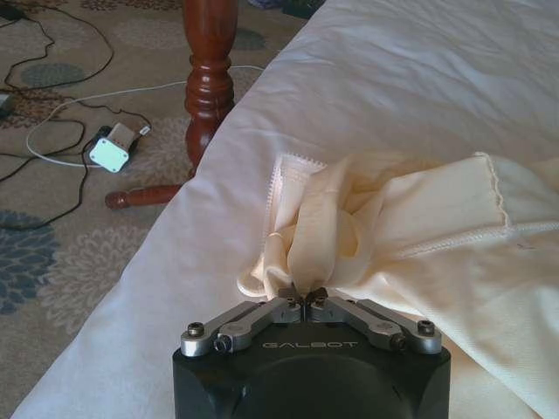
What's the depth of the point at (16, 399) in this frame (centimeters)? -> about 67.1 cm
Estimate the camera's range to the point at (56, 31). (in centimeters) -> about 175.9 cm
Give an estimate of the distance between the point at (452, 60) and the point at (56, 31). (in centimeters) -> about 198.8 cm
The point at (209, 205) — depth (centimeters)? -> about 26.3 cm
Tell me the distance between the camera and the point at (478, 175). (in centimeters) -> about 23.6 cm
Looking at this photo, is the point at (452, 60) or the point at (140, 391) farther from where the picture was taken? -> the point at (452, 60)
